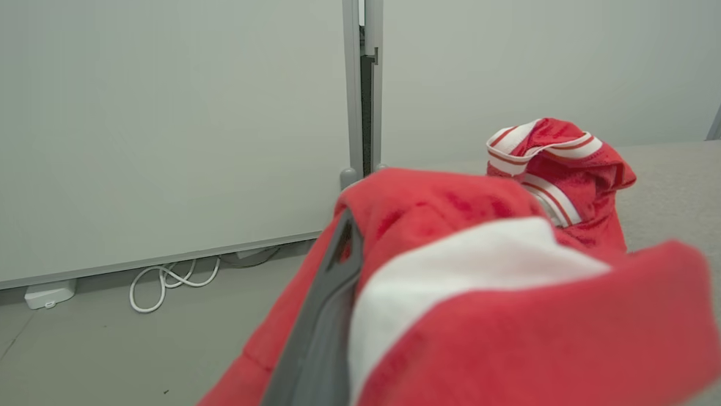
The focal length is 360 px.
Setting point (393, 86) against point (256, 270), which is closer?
point (393, 86)

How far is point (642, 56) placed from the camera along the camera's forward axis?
0.817m

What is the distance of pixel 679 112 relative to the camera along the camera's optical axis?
0.928 m

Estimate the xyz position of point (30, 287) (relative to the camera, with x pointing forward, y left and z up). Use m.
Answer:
(0.806, 0.749, -0.192)

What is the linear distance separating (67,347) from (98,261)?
7.11 inches

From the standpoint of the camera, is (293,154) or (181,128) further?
(293,154)

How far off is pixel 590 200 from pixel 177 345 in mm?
748

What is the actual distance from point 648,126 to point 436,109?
632 millimetres

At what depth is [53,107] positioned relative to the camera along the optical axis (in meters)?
0.632

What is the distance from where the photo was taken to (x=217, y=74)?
0.666m

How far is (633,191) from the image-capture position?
428 millimetres

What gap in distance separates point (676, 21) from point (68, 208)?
1.409 metres

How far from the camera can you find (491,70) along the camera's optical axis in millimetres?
768

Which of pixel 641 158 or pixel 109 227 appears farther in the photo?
pixel 109 227

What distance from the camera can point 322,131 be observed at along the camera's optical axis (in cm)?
76.6

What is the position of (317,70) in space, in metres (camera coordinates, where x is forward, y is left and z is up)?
(0.701, 0.084, 0.260)

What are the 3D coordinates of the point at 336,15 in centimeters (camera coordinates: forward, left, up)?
(66.0, 4.6, 34.9)

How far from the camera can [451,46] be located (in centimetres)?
72.8

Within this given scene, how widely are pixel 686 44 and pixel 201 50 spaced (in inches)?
43.66

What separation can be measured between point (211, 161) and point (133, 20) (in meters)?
0.277

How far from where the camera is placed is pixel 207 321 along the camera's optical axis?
0.760 metres

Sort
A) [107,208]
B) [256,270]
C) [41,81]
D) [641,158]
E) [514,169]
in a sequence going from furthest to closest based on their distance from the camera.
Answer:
1. [256,270]
2. [107,208]
3. [41,81]
4. [641,158]
5. [514,169]

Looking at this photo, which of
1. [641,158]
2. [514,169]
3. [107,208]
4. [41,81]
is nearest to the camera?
[514,169]
